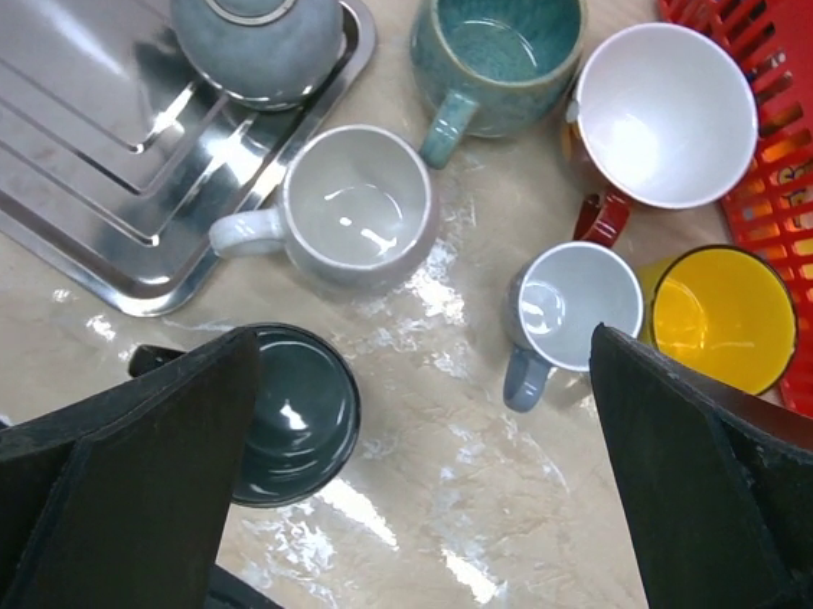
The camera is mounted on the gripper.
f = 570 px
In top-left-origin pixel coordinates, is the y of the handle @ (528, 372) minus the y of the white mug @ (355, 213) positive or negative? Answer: positive
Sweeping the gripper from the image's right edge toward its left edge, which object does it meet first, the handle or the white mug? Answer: the handle
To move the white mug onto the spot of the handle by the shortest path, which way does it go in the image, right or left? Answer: right
